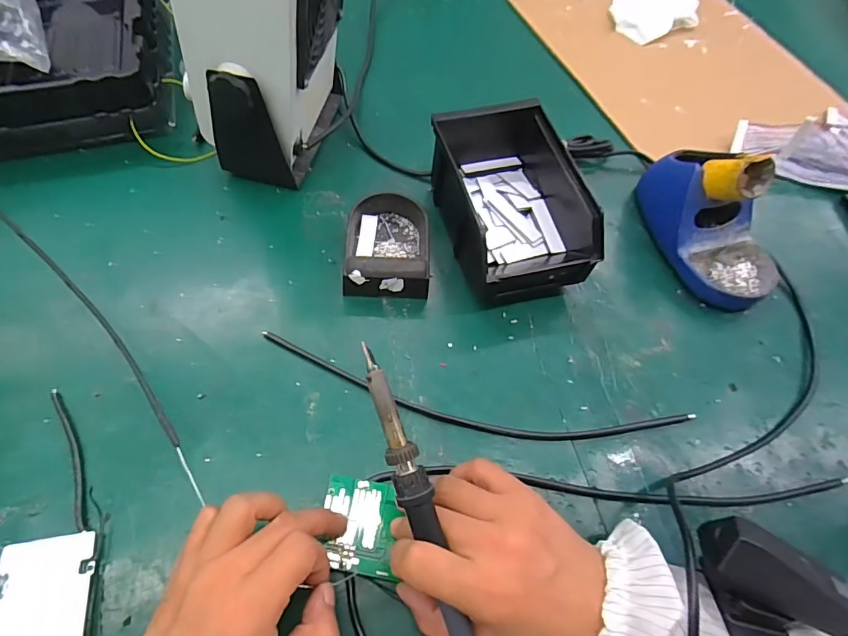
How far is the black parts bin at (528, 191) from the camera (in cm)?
42.8
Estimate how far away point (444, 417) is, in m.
0.369
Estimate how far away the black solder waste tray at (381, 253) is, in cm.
43.0
